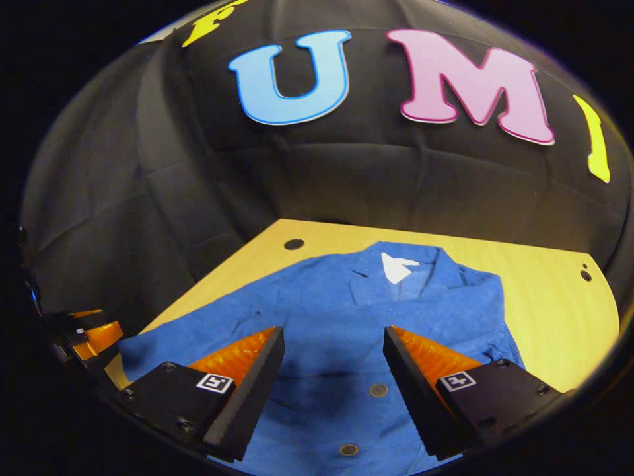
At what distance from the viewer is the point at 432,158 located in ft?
1.230

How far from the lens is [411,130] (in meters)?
0.355

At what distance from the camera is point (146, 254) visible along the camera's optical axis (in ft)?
2.011

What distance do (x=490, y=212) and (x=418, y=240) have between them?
8.36 inches

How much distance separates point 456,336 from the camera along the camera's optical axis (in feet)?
0.739

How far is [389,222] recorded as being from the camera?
54.3 cm

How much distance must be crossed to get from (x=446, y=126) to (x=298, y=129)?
33.6 centimetres

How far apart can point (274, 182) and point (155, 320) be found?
525 millimetres

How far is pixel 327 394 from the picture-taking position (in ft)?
0.616

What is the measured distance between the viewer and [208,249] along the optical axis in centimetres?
79.5

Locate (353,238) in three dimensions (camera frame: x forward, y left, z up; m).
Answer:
(0.543, -0.095, -0.001)

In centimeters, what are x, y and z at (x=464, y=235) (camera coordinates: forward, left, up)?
(46.2, -38.8, 1.2)

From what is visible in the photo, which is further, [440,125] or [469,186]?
[469,186]

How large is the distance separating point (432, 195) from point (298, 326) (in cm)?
42.6

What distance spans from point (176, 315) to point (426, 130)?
0.670 metres

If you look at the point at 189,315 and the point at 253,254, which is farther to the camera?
the point at 253,254

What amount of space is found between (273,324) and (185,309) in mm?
214

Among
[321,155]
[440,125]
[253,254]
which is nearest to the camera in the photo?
[440,125]

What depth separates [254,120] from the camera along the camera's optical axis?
0.458 meters

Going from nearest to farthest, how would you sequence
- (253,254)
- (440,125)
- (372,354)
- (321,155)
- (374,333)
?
(372,354), (374,333), (440,125), (321,155), (253,254)

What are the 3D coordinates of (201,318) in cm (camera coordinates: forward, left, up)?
(32.0, 21.2, -16.5)

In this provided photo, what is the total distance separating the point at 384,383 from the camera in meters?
0.188

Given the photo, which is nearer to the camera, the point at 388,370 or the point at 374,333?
the point at 388,370
